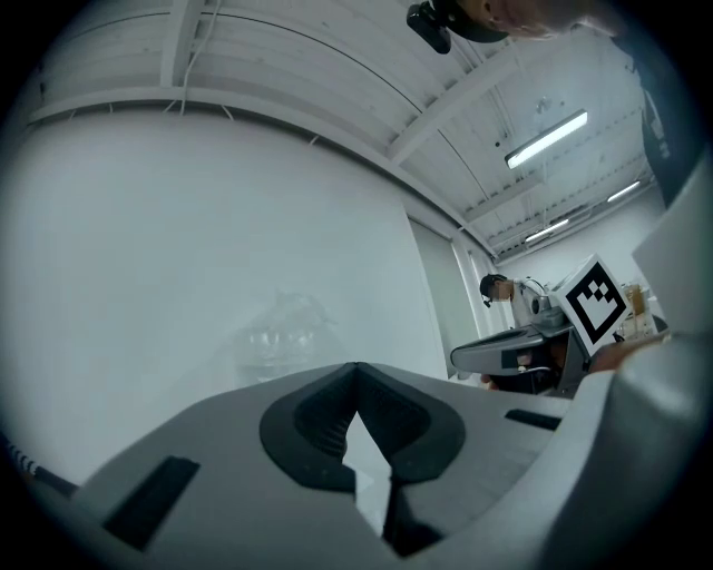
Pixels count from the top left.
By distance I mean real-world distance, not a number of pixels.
How far is it from the spot at pixel 369,193 over to the spot at pixel 342,141?
0.49 m
Find the distance between the spot at pixel 207,293 and the camera.
0.47 m
Depth of the spot at pixel 369,193 from the viewer?
1.28 m
depth from camera for the spot at pixel 468,338
1.78 m
Looking at this photo, what's the depth of the spot at pixel 480,303?
2.20 m
Could you estimate how far the spot at pixel 342,141 is from the camera?
1.14 m
The spot at pixel 505,350 closer than the spot at pixel 511,315? Reply YES or NO.
YES
If I drew a straight line from the spot at pixel 505,350 to the spot at pixel 468,338, how long would it be?
2.15 m
